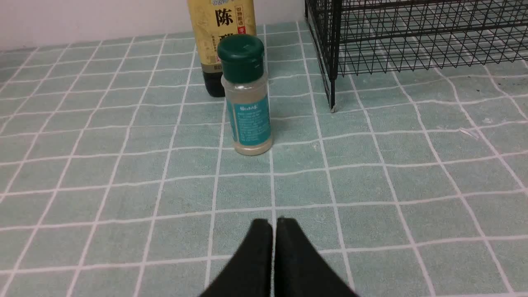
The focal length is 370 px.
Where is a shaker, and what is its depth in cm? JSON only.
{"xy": [247, 95], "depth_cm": 29.9}
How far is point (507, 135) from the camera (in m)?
0.338
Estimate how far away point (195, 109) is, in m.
0.408
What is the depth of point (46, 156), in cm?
36.5
